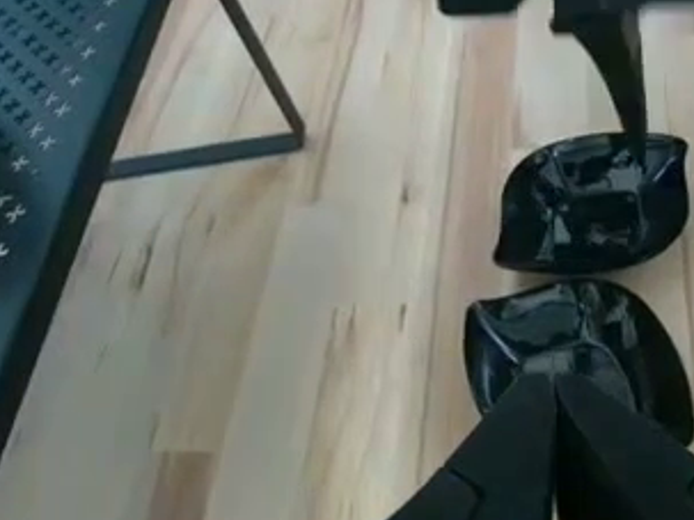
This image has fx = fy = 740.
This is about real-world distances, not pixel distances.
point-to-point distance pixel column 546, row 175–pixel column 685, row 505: 0.31 m
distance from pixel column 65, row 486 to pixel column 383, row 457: 0.16 m
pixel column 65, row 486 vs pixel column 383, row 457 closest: pixel column 383, row 457
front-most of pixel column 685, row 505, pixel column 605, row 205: pixel column 685, row 505
